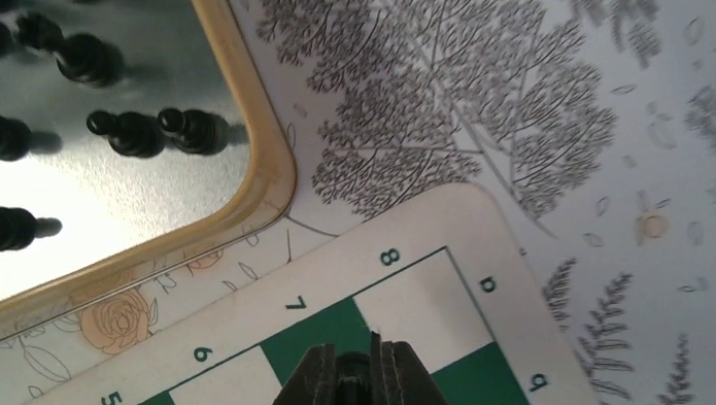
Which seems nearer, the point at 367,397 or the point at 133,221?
the point at 367,397

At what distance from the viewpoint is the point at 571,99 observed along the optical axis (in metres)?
0.156

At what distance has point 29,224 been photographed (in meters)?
0.154

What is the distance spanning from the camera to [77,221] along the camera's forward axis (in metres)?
0.156

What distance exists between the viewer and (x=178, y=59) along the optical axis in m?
0.156

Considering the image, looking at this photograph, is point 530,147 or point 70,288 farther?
point 530,147

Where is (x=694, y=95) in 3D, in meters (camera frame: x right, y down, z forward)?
(0.118, -0.037, 0.156)

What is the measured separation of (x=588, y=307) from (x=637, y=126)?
2.59 inches

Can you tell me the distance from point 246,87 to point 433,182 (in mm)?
76

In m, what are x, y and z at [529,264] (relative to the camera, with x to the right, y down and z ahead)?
(0.060, 0.022, 0.155)

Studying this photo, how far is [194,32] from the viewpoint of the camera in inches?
6.17

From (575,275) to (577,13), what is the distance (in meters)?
0.092

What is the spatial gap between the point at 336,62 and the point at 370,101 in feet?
0.061

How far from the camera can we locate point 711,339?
15.3 centimetres

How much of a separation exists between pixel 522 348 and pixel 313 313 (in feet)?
0.242

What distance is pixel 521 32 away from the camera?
0.517ft

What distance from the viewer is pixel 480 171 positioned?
0.513 feet

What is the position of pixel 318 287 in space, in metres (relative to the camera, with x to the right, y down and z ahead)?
(-0.014, 0.030, 0.155)

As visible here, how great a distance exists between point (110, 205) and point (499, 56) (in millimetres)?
148

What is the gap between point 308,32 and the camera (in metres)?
0.159

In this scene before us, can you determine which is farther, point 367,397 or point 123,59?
point 123,59
